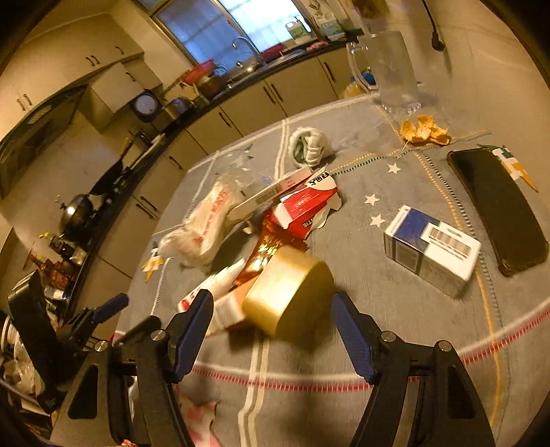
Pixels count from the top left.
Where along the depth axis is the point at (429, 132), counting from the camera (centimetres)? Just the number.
20.2
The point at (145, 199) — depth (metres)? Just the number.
1.038
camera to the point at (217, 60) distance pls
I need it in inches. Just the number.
53.3
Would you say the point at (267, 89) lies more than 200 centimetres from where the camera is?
No
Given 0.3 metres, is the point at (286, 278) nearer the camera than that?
Yes
